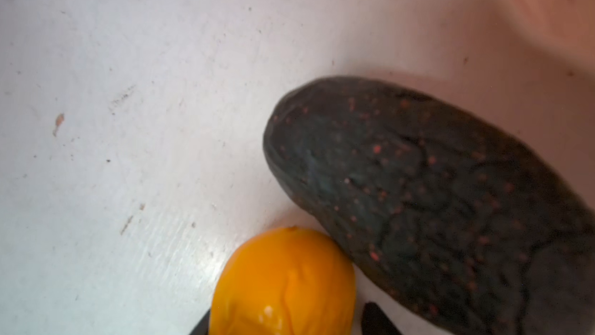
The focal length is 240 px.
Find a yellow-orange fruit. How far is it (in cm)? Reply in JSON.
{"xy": [285, 291], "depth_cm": 6.7}
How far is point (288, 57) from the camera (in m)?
0.101
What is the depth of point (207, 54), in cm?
10.6
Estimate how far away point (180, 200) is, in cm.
10.9
